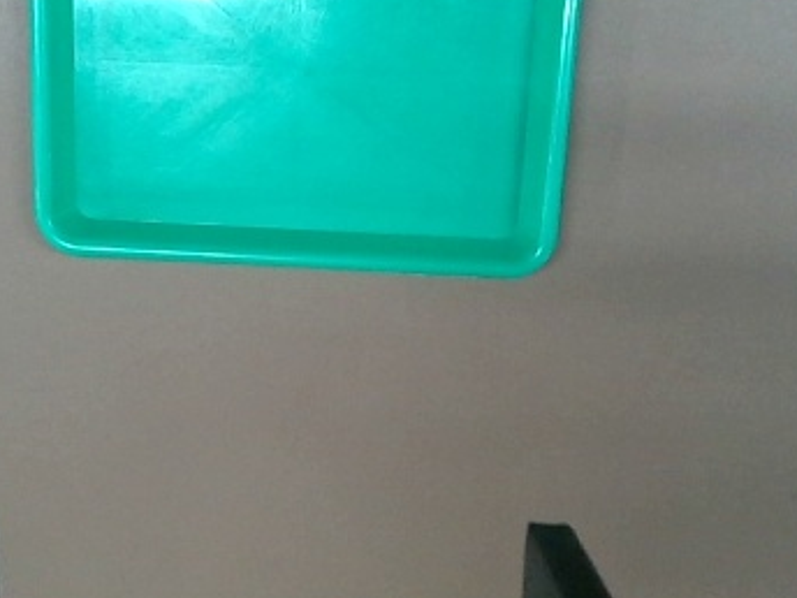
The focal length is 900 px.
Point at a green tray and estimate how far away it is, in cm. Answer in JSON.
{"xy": [302, 56], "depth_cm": 57.8}
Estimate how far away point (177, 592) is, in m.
0.67
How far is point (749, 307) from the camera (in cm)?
60.3
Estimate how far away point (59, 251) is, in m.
0.61
